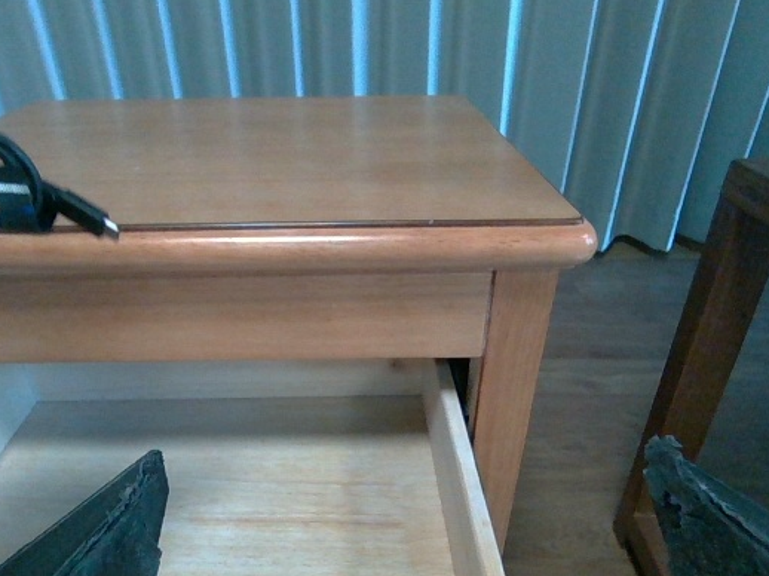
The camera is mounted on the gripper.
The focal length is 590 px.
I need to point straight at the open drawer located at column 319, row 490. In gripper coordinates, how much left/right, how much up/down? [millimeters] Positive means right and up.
(-30, -234)
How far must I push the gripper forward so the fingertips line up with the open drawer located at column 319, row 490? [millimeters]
228
